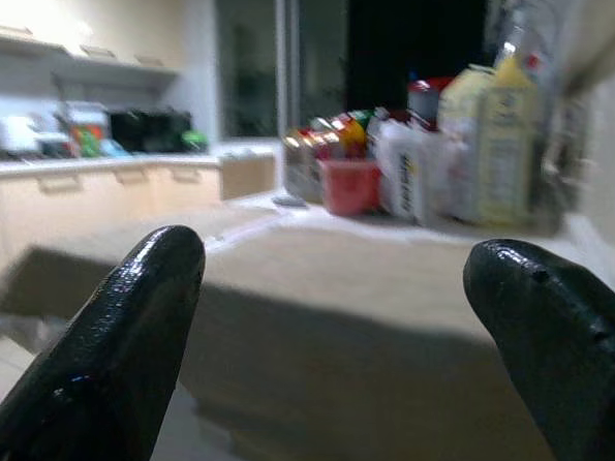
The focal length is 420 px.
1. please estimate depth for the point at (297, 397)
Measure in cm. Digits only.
33.5
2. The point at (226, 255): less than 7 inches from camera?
No.
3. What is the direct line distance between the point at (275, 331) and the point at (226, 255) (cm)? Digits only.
12.9
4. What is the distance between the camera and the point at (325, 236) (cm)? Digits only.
50.9
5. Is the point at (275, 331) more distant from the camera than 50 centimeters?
No.
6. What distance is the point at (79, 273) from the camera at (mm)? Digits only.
431
